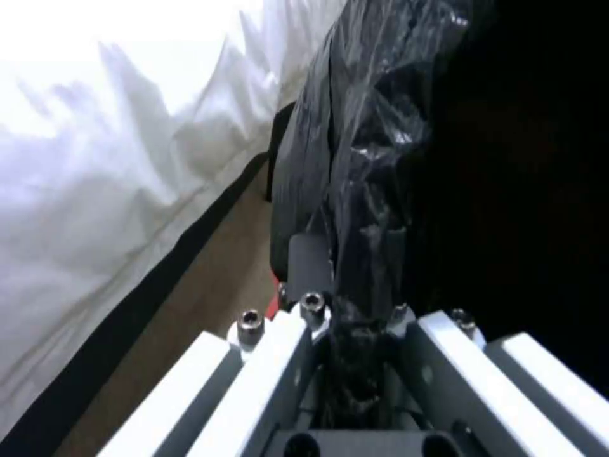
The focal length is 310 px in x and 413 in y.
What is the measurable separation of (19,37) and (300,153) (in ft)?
0.687

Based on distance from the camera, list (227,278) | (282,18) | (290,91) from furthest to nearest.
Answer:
1. (227,278)
2. (290,91)
3. (282,18)

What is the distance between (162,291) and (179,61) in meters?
0.495

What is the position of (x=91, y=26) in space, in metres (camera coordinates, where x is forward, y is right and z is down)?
(0.236, -0.162, -0.115)

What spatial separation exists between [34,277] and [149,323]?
1.589 ft

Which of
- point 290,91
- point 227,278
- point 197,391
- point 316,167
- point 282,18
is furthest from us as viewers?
point 227,278

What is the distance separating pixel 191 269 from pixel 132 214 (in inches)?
19.74

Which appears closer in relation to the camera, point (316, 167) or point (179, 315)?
point (316, 167)

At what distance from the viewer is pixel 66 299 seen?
26.5cm

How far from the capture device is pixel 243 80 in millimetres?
421

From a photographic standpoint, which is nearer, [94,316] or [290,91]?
[94,316]

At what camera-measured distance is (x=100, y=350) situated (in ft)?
1.839

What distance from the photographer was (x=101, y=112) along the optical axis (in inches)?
9.69

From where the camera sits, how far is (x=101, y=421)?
0.547 meters

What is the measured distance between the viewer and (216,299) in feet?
2.448

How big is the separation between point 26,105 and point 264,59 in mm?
332

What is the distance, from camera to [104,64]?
24.4cm

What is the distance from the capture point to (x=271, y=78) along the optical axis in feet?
1.666

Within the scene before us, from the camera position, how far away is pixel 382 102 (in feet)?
0.299

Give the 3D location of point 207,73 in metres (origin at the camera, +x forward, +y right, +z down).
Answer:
(0.347, -0.107, -0.129)

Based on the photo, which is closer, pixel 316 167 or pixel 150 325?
pixel 316 167

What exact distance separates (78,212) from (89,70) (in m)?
0.084

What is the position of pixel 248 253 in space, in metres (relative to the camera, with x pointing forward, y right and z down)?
(0.862, -0.148, 0.057)
